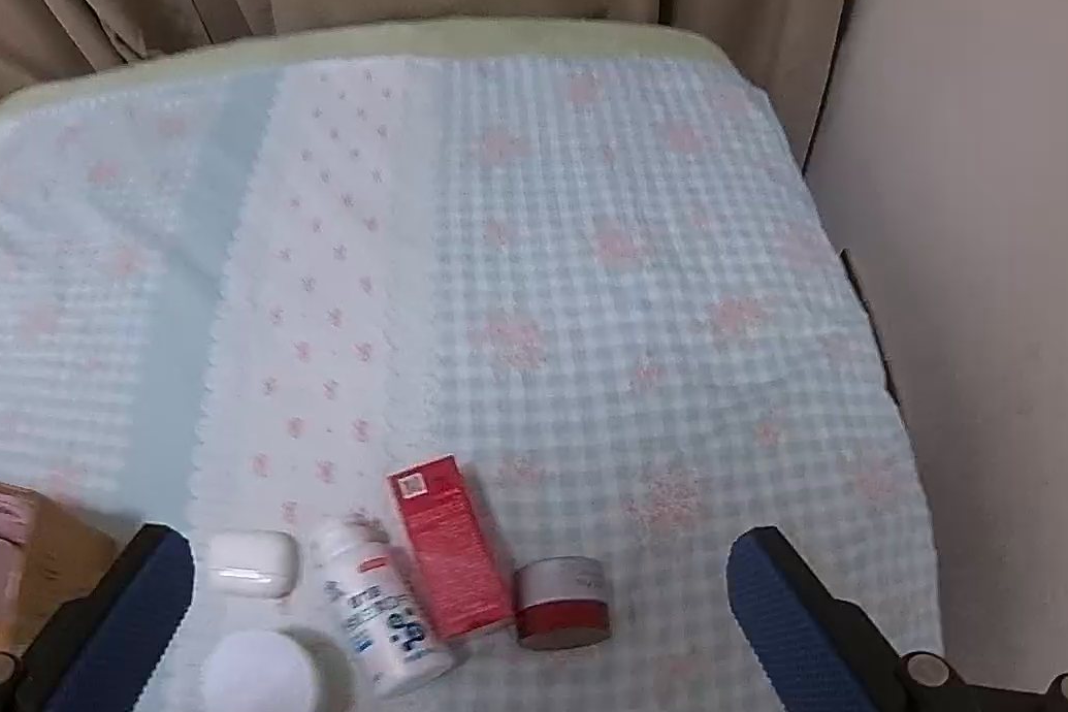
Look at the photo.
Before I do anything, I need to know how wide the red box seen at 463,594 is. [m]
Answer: Around 0.038 m.
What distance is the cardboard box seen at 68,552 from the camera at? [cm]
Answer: Around 31.8 cm.
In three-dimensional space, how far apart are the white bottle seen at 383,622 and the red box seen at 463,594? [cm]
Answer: Around 4.4 cm.
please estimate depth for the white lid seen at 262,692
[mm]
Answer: Around 296 mm.
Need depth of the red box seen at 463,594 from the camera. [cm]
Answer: Around 31.4 cm.
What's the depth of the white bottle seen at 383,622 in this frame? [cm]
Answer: Around 30.7 cm.
